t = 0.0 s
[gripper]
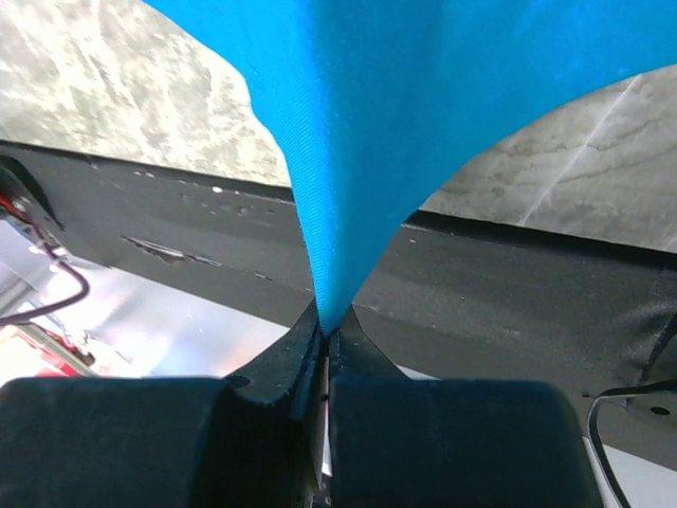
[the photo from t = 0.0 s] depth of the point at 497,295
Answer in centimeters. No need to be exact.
17
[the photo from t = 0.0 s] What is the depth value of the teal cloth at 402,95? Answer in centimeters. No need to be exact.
11
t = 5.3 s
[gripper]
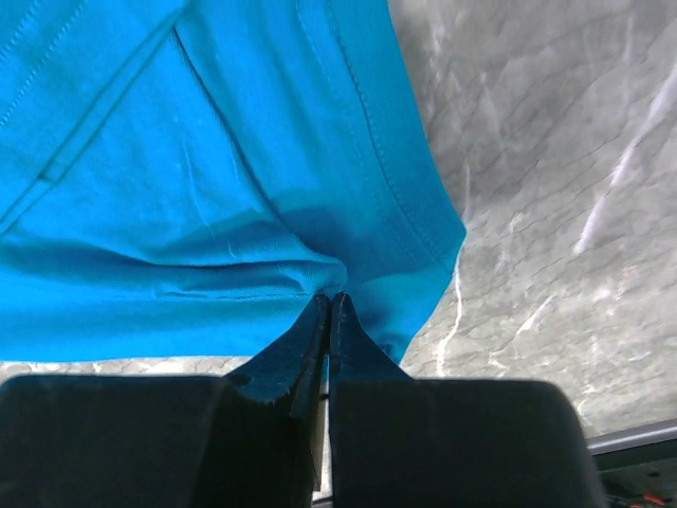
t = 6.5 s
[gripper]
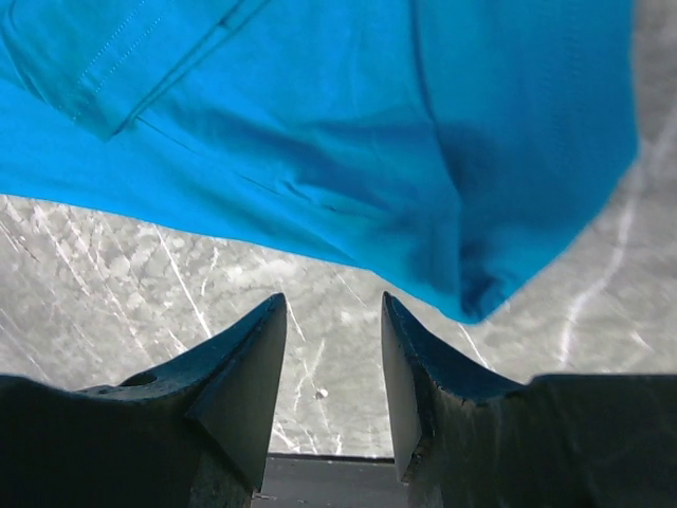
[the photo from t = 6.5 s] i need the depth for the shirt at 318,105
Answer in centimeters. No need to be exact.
16
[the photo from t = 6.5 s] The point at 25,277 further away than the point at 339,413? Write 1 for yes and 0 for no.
1
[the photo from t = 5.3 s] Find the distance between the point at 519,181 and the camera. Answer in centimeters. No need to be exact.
14
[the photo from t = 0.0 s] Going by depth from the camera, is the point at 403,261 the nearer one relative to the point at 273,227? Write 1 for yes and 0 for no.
1
